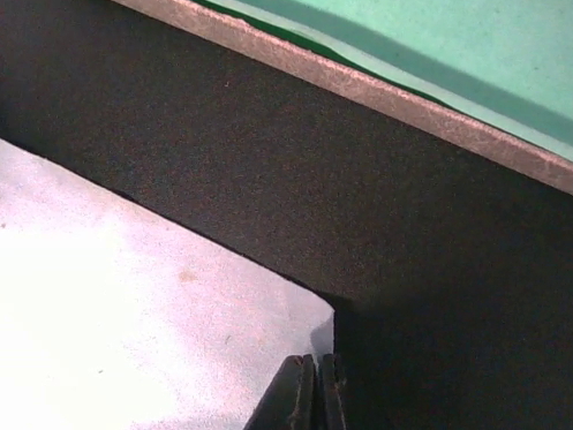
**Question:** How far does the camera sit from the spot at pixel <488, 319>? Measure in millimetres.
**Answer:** Maybe 90 millimetres.

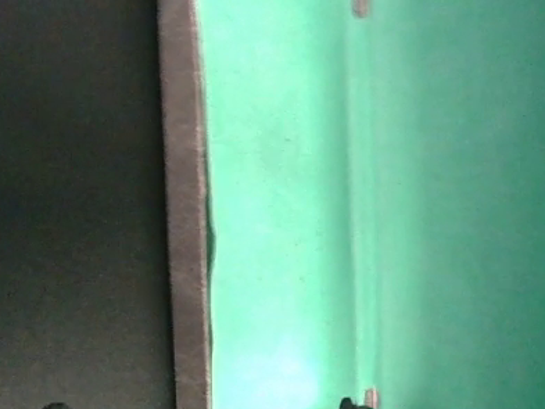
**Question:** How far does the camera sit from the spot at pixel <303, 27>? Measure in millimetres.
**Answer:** Maybe 181 millimetres.

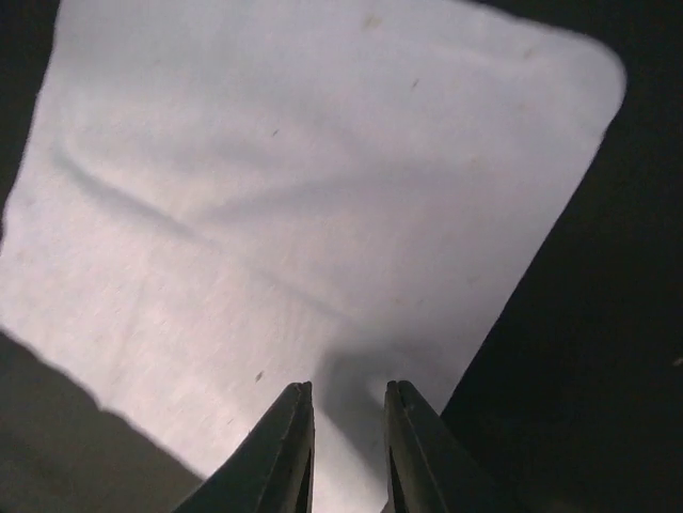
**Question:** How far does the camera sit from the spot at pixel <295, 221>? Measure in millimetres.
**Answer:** Maybe 102 millimetres.

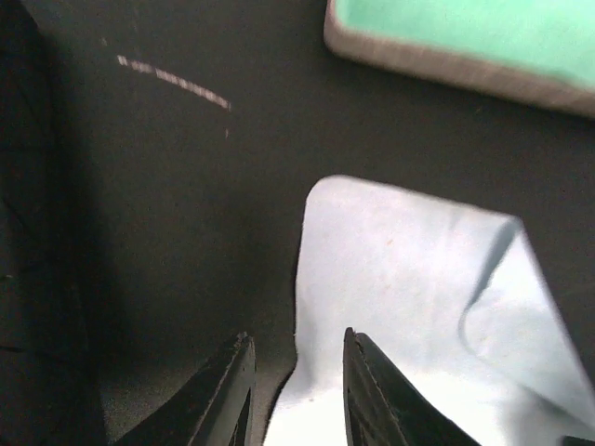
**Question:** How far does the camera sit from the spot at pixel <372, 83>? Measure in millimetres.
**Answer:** Maybe 144 millimetres.

